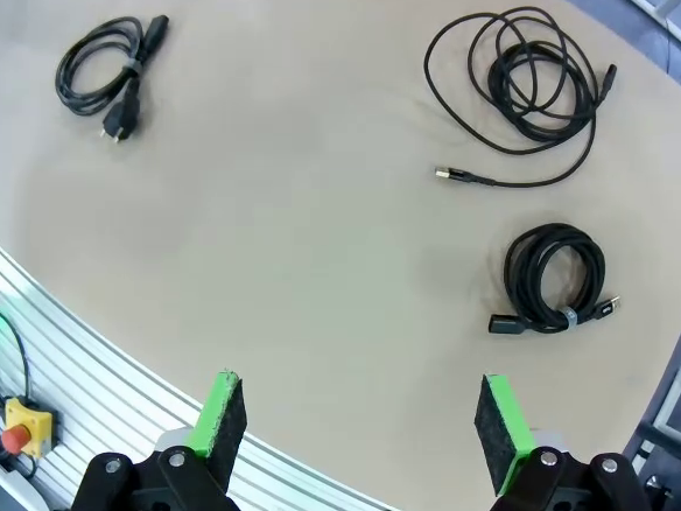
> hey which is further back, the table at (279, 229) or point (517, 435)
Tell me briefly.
the table at (279, 229)
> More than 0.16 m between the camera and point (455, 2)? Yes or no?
yes
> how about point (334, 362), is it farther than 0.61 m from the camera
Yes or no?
no
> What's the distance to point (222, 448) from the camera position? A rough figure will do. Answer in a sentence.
That's 0.10 m.
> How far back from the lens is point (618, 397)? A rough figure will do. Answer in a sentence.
I'd estimate 0.36 m.
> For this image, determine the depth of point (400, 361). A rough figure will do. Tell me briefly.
0.38 m from the camera.
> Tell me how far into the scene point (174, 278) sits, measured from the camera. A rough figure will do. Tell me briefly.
Approximately 0.39 m.
